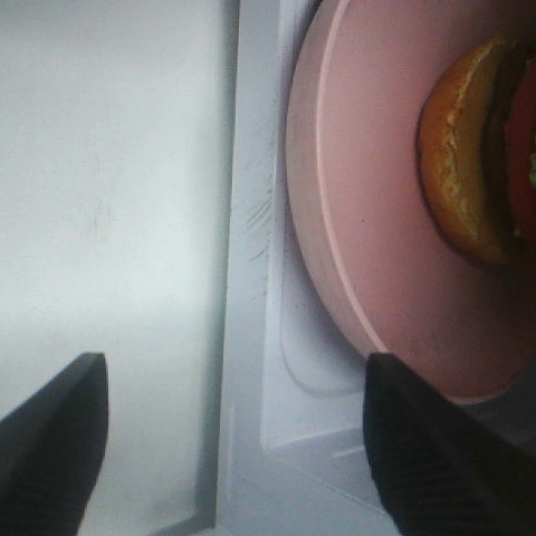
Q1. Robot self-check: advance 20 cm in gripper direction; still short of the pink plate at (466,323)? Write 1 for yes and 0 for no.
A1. 0

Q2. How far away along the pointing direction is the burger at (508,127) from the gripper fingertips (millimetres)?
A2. 146

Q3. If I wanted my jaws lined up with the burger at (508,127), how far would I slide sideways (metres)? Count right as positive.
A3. +0.12

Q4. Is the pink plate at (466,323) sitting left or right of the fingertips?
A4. right

